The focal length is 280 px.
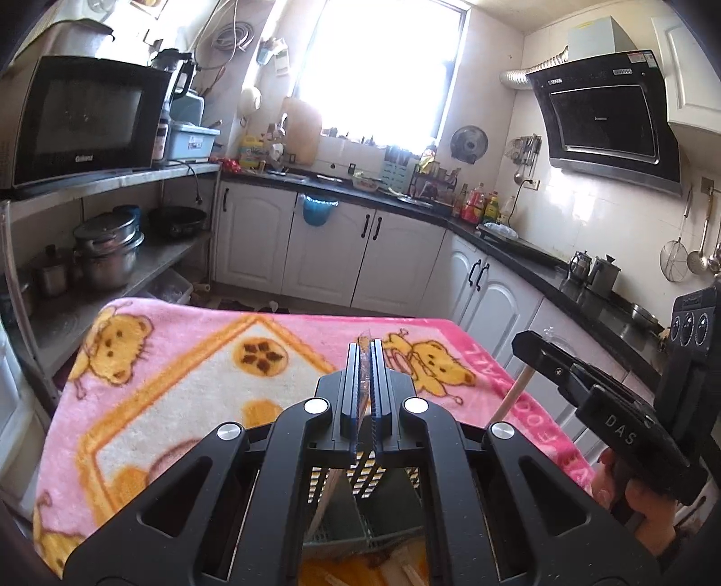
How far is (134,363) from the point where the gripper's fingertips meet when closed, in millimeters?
383

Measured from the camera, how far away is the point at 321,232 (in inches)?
56.21

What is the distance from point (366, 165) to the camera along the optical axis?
5.976 feet

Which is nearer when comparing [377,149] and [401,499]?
[401,499]

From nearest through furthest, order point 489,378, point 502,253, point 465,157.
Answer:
1. point 489,378
2. point 502,253
3. point 465,157

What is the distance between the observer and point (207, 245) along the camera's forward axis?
4.396ft

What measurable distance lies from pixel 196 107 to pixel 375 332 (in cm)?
138.4

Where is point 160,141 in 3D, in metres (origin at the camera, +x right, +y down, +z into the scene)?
(-0.656, -0.480, 0.643)

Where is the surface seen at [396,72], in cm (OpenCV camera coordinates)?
(27.5, -163.1, 163.4)

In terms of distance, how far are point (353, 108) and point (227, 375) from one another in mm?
1982

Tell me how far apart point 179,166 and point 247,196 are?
19.34 inches

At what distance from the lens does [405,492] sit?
0.180 metres

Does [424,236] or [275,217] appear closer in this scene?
[275,217]

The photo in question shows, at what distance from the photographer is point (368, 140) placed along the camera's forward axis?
5.852 feet

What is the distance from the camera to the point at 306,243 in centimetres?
144.6

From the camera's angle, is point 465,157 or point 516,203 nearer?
point 516,203

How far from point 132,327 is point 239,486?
46.0 centimetres

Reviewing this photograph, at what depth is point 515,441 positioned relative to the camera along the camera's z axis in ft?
0.191

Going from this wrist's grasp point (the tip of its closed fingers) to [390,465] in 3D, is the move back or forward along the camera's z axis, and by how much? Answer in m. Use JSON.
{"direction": "back", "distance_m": 0.065}

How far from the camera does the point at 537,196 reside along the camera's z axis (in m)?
1.457

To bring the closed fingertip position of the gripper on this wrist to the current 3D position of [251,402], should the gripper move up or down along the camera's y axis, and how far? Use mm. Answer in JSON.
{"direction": "down", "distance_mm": 118}

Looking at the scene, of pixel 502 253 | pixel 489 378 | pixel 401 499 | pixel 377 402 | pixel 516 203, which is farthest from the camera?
pixel 516 203

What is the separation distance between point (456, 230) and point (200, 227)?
4.319 ft

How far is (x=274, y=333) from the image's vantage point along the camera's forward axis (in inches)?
18.91

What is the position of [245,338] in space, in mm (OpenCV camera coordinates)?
(-196, 88, 444)

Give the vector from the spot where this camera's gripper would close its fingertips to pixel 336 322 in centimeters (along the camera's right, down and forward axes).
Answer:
(-4.8, 3.8, 44.1)

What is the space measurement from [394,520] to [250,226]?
1445 millimetres
